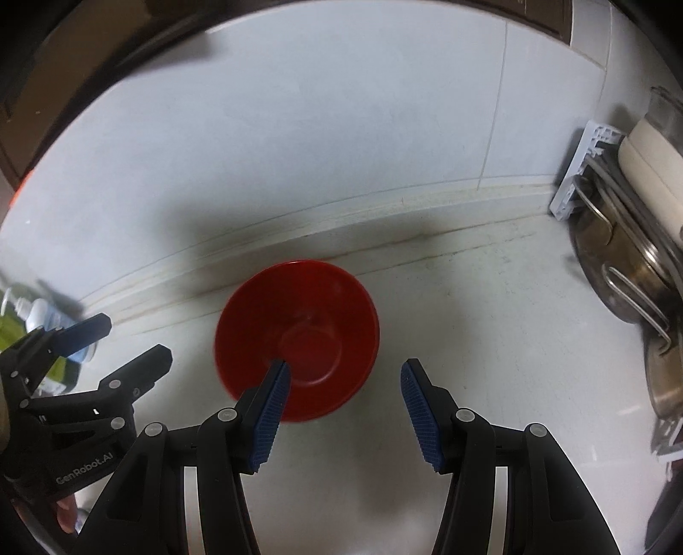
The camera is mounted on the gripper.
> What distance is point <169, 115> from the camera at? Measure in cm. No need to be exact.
12
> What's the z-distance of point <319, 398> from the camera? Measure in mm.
170
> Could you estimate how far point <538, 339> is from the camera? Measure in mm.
208
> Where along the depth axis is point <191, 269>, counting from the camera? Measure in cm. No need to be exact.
25
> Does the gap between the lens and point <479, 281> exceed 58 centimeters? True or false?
false
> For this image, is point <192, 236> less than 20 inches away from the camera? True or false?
true
